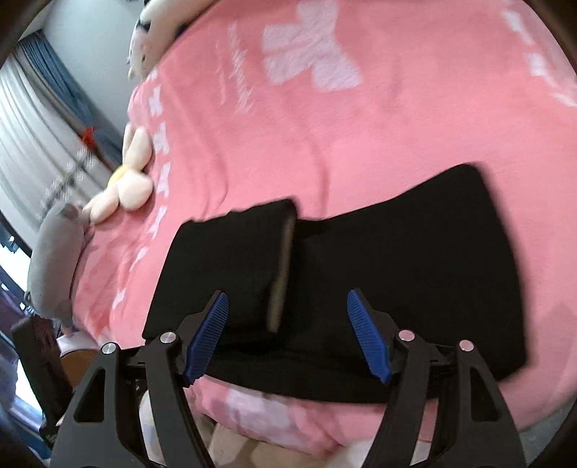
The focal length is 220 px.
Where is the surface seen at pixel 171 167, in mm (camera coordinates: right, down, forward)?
(-374, -219, 628)

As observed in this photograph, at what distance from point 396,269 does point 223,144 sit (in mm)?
494

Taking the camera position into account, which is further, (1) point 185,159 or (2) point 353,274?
(1) point 185,159

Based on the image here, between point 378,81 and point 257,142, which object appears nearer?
point 378,81

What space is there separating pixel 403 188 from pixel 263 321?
0.660 ft

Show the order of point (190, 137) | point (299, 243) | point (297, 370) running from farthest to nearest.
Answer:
point (190, 137) → point (299, 243) → point (297, 370)

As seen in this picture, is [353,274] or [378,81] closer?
[353,274]

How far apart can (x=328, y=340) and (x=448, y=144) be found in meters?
0.265

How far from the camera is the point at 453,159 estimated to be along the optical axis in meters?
0.192

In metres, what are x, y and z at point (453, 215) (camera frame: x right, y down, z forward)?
(0.143, -0.017, 0.152)

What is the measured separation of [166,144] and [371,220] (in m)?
0.706

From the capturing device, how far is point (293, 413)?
0.156 metres

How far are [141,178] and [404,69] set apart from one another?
2.894 ft

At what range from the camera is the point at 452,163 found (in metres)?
0.191

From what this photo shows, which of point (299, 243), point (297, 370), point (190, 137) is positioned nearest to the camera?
point (297, 370)

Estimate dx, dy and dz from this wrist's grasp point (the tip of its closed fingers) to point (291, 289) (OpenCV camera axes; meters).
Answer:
(0.003, 0.017, 0.082)

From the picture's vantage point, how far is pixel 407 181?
0.222m

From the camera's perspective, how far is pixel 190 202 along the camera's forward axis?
539mm

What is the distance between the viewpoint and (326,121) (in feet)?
1.315

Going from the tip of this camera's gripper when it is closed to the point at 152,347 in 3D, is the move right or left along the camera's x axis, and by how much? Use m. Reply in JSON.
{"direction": "left", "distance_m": 0.051}

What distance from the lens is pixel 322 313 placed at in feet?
0.586

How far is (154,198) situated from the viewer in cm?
70.6

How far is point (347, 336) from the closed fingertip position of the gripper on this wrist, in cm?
6.4

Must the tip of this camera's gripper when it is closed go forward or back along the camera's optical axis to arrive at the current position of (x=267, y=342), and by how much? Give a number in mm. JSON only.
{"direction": "forward", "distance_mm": 48}

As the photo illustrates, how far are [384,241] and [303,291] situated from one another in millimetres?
88

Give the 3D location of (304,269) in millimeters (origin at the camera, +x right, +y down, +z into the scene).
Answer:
(17, 35, 220)

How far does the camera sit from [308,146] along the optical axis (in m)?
0.410
